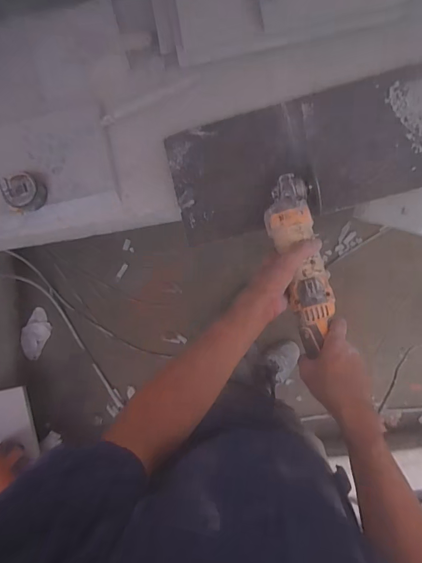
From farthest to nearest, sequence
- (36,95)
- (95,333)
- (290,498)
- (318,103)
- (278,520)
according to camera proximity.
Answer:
(95,333) > (36,95) > (318,103) > (290,498) > (278,520)

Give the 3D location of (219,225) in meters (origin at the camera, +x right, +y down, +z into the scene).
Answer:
(0.015, -0.103, 0.693)

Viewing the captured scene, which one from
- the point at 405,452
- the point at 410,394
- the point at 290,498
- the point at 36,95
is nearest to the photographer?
the point at 290,498

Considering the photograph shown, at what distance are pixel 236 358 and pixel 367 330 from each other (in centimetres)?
110.5

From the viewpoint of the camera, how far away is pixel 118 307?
1.572 metres

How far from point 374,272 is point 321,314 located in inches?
38.87

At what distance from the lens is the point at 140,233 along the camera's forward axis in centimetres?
154.4

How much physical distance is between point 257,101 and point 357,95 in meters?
0.181

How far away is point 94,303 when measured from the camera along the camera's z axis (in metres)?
1.550

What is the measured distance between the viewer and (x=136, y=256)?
5.165 feet

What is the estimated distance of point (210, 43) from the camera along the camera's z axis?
687 mm

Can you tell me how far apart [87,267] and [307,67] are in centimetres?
112.8

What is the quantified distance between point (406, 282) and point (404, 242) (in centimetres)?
15.2

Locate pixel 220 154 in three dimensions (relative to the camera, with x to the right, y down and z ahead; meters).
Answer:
(0.018, -0.235, 0.687)

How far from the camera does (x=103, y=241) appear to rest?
1.500 m

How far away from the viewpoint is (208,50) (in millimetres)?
692

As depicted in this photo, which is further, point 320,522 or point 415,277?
point 415,277

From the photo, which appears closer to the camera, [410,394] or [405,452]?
[405,452]

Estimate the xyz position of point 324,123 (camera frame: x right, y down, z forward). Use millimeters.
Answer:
(209, -290, 677)

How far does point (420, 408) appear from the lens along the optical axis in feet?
4.537

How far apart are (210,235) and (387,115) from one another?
384 millimetres

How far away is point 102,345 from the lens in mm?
1563

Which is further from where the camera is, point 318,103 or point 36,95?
point 36,95
